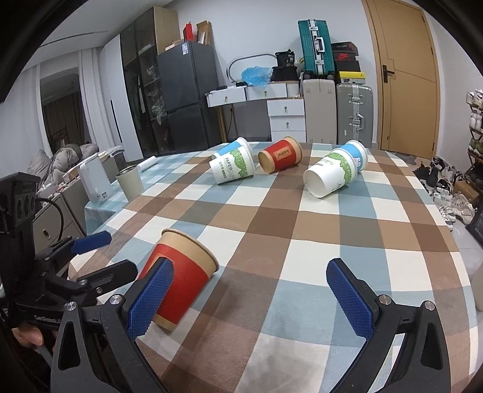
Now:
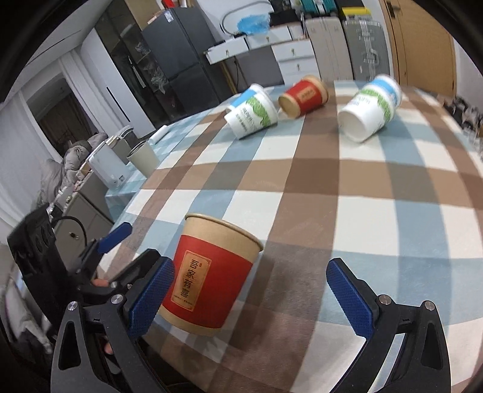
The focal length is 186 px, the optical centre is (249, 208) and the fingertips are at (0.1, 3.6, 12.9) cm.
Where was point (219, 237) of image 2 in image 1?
[188, 249]
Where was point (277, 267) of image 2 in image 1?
[230, 287]
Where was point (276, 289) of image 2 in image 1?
[228, 304]
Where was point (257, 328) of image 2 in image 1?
[208, 334]
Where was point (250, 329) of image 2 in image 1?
[202, 334]
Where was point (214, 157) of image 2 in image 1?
[194, 195]
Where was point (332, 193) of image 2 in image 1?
[286, 236]
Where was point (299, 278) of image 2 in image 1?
[248, 297]
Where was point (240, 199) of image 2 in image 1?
[209, 233]
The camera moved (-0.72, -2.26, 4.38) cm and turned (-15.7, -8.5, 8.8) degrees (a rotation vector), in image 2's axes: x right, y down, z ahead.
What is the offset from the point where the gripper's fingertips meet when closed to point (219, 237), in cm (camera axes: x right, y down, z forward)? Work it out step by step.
In image 1: (188, 249)
Lens distortion: small
Without the rotation = (188, 249) rotated by (15.7, 8.5, -8.8) degrees = (221, 203)
Shift in y = 203 − 237 = -34 px
Pixels from centre = 203 − 208 = -5 px
Depth = (focal length × move down − pixels from centre × move ahead) ÷ shift = (186 × (-2.26) − (-5) × 4.38) ÷ (-34) = (-420.36 − (-21.9)) ÷ (-34) = -398.46 ÷ (-34) = 11.7 cm
Right of the camera = (x − centre x) × depth ÷ focal length = (219 − 249) × 11.7 ÷ 186 = -1.9 cm
Down from the camera = (y − centre y) × depth ÷ focal length = (237 − 208) × 11.7 ÷ 186 = 1.8 cm
From the fingertips = (right, down, depth) − fingertips = (-1.9, 1.8, 11.7) − (0.1, 3.6, 12.9) = (-2.0, -1.8, -1.2) cm
Would closing now pinch that exact spot? no
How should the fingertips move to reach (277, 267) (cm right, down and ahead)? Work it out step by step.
In image 1: (230, 287)
Lens distortion: too large to triangulate
Depth by eye ≈ 16.8 cm
Right of the camera ≈ 2.6 cm
Down from the camera ≈ 5.6 cm
From the fingertips = (right, down, depth) − fingertips = (2.6, 5.6, 16.8) − (0.1, 3.6, 12.9) = (2.5, 2.0, 3.9) cm
Would closing now pinch that exact spot? no
